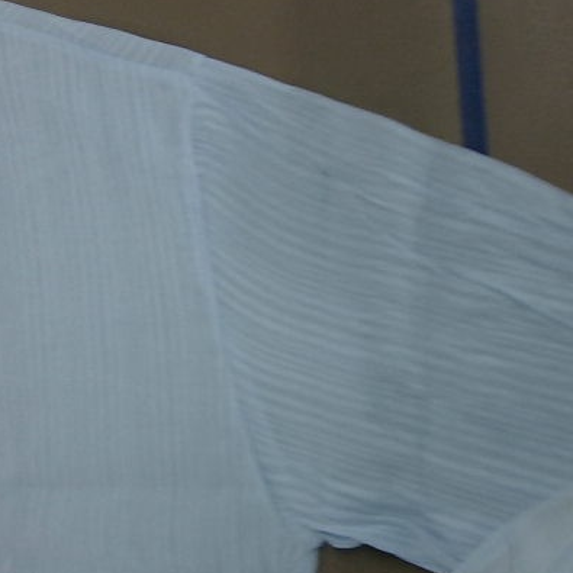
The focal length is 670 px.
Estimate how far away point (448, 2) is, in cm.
27.5
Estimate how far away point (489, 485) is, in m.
0.270
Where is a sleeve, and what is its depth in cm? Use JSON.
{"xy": [454, 337], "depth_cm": 27.4}
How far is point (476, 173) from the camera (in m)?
0.272
